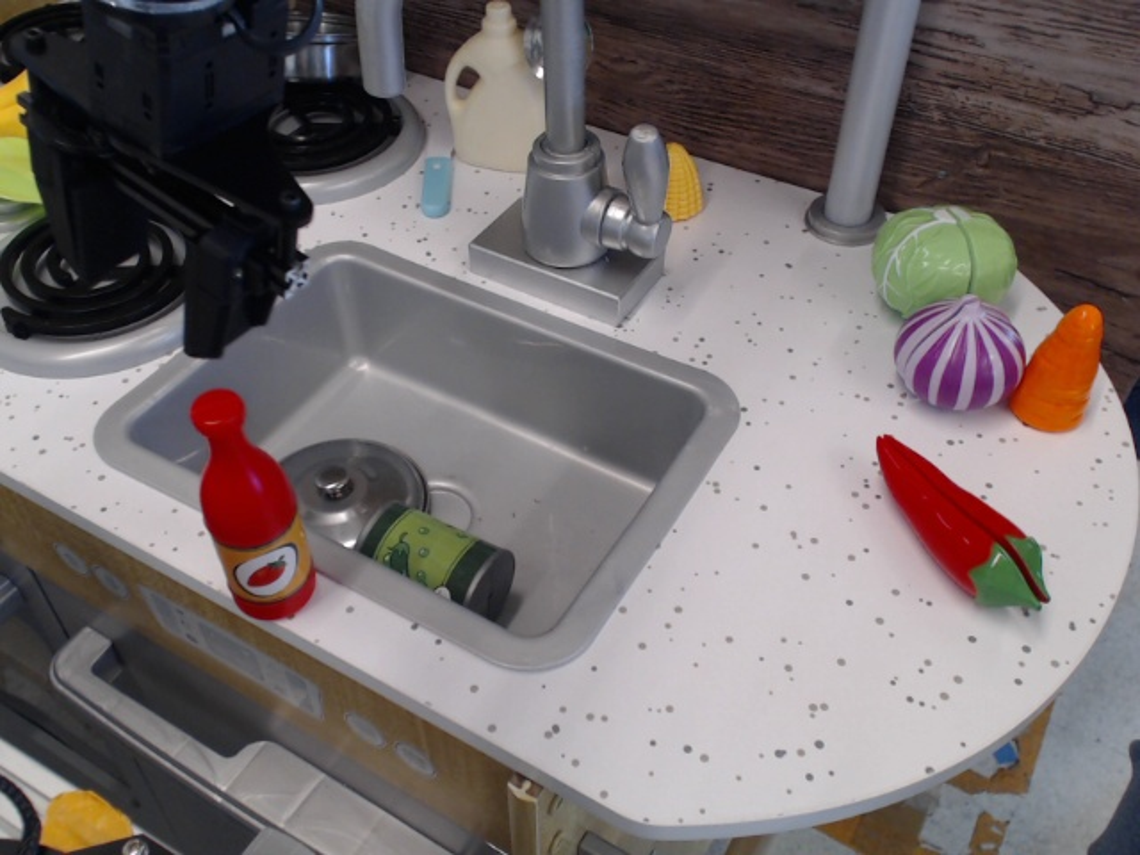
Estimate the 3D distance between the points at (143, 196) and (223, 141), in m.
0.032
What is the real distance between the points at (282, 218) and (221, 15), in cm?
5.1
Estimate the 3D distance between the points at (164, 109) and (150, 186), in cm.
3.8
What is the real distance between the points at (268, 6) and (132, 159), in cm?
5.4
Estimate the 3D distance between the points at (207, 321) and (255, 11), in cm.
8.7
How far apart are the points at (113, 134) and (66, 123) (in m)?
0.029
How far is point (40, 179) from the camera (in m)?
0.315
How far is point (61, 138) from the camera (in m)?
0.307
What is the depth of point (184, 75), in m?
0.271
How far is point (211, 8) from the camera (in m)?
0.258
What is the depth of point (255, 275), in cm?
30.3
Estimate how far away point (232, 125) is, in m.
0.299
